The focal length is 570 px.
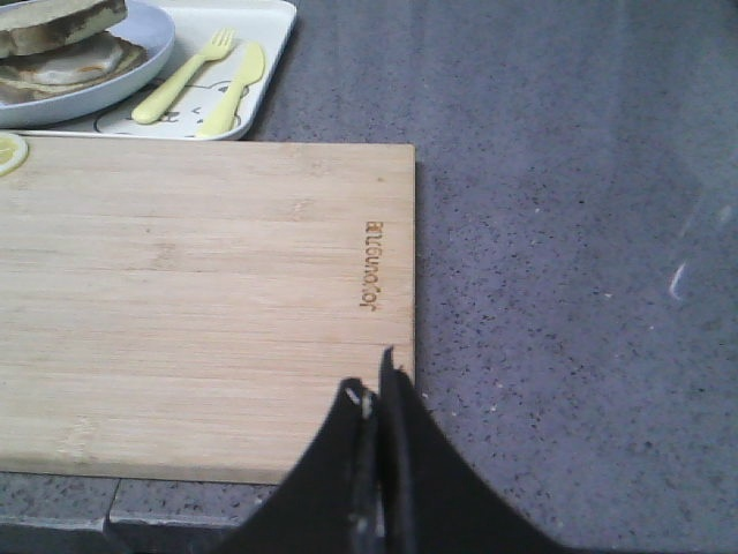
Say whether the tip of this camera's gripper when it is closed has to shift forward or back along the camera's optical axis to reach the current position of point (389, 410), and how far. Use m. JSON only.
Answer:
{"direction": "back", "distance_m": 0.020}

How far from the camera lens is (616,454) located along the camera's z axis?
25.3 cm

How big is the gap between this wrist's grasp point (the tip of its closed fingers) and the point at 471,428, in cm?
16.0

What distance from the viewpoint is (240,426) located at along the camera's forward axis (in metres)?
0.25

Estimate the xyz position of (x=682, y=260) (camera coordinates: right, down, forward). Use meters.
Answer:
(0.188, -0.002, 0.339)

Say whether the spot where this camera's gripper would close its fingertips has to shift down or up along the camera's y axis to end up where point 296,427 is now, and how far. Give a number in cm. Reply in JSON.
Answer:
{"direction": "down", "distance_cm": 3.9}

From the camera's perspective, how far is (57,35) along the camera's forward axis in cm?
41.7

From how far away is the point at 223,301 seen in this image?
29.9cm

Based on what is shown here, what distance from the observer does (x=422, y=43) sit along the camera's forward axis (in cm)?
55.6

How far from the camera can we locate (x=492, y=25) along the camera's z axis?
582mm

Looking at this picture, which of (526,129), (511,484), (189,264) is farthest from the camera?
(526,129)

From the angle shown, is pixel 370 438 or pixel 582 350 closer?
pixel 370 438

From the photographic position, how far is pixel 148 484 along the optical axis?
248 mm

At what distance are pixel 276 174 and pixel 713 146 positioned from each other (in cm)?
32.1

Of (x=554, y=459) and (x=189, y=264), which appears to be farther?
(x=189, y=264)

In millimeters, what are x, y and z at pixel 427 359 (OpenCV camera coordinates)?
(32, 49, 291)

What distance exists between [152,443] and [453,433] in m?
0.13

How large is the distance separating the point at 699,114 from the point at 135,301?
43.7 cm

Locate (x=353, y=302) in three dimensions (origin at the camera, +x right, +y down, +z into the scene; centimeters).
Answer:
(-0.6, 2.1, 29.7)

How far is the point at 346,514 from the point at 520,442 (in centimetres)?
20.9

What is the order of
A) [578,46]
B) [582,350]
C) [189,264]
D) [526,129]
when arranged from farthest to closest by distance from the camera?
[578,46] > [526,129] > [189,264] > [582,350]

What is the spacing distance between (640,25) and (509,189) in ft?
1.04

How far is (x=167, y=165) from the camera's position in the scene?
0.39 metres

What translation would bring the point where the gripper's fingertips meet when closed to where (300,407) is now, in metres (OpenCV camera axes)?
(-0.032, 0.032, 0.138)

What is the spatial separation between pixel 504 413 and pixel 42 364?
22.1 centimetres

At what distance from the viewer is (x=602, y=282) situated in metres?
0.33

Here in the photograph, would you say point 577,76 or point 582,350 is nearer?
point 582,350
